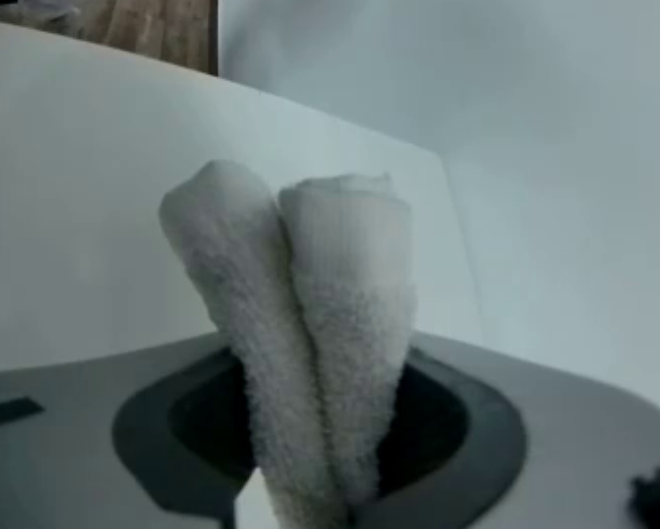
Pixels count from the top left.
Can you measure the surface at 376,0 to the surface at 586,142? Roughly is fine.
0.48 m.
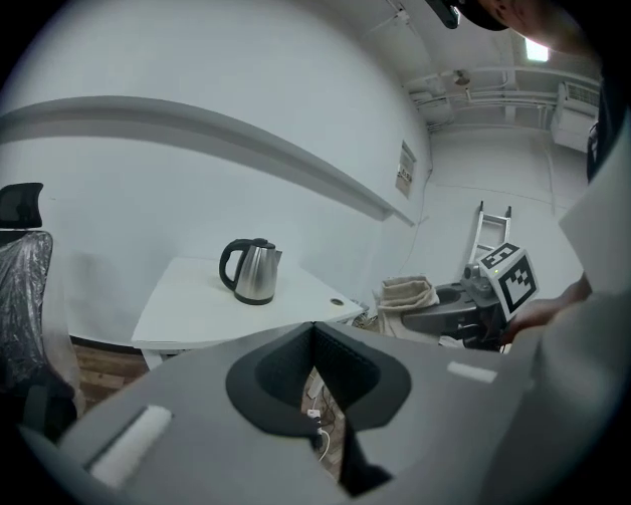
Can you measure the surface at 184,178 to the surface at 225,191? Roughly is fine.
0.22 m.
